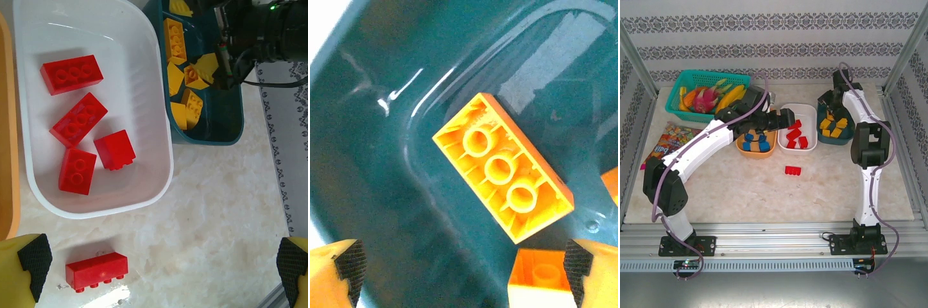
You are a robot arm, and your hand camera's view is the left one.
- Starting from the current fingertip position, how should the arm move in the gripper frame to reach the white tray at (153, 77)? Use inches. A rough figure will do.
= left: 1, then up: 1, then forward: 11
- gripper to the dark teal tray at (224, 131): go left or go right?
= right
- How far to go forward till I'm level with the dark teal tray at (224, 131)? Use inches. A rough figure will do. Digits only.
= 13
